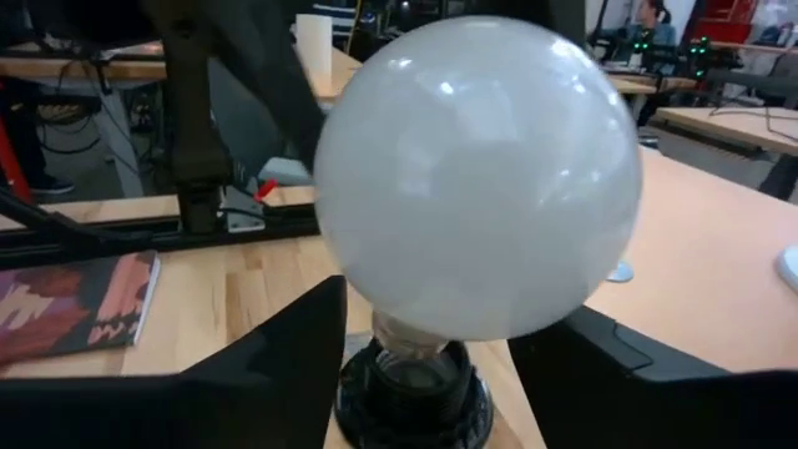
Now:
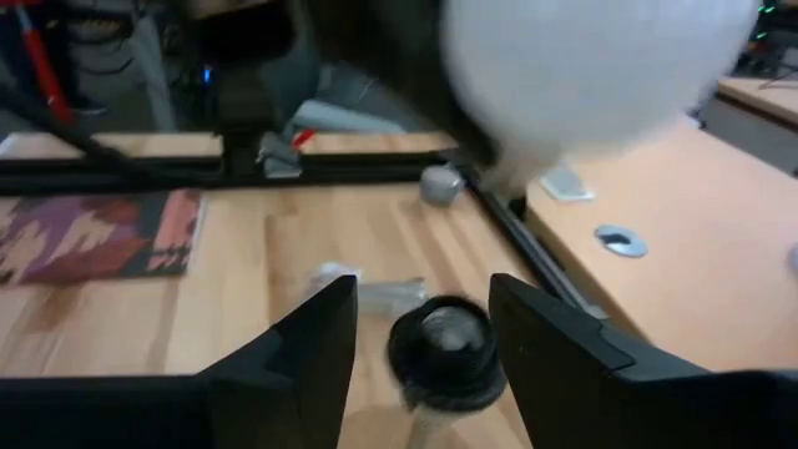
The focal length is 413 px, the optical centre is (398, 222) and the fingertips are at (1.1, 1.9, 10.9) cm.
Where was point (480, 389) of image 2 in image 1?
[467, 429]
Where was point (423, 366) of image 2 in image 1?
[384, 417]
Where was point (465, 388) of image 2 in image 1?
[446, 435]
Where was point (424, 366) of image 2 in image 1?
[386, 416]
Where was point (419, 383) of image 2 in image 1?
[378, 441]
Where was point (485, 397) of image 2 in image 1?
[477, 438]
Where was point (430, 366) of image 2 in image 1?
[394, 414]
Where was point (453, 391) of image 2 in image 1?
[431, 440]
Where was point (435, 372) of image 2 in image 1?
[401, 420]
